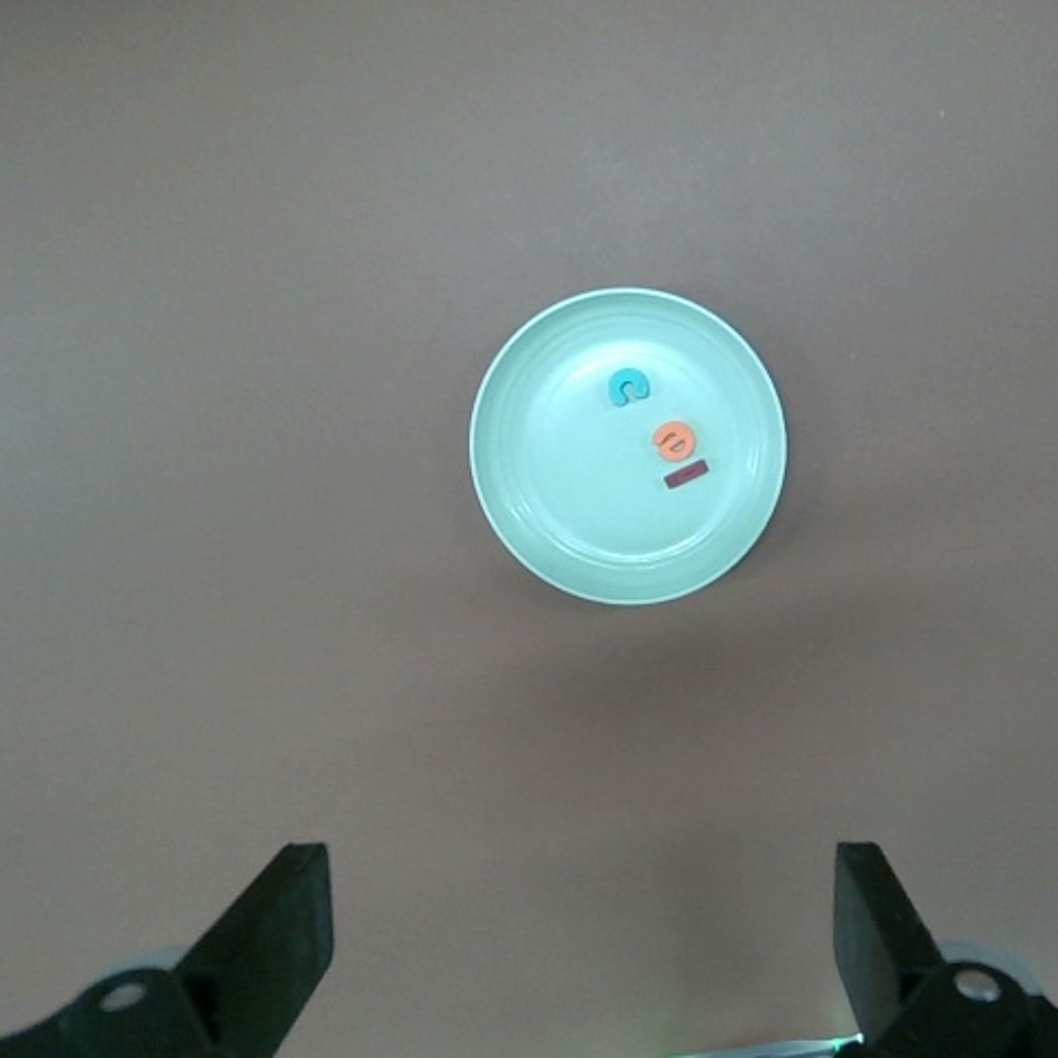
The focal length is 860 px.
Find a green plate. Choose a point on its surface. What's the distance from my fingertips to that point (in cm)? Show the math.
Where the fingertips would meet: at (585, 861), depth ~ 16.4 cm
Green plate: at (624, 519), depth ~ 56.0 cm
Ahead = object depth - fingertip depth = 56.0 - 16.4 = 39.6 cm
Right of the fingertips ~ 0.1 cm
Down from the fingertips ~ -7.5 cm
Distance = sqrt(ahead**2 + right**2 + down**2) = sqrt(39.6**2 + 0.1**2 + (-7.5)**2) = 40.3 cm
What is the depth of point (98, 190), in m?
0.54
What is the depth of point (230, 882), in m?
0.65
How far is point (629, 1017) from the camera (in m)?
0.66
